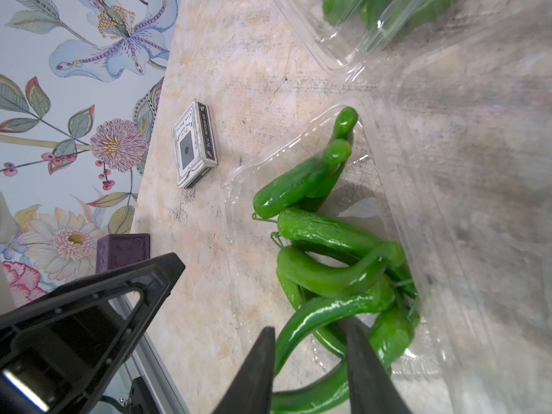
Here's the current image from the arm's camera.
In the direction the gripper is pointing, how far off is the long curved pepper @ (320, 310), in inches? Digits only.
1.3
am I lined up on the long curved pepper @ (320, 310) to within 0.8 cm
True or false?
False.
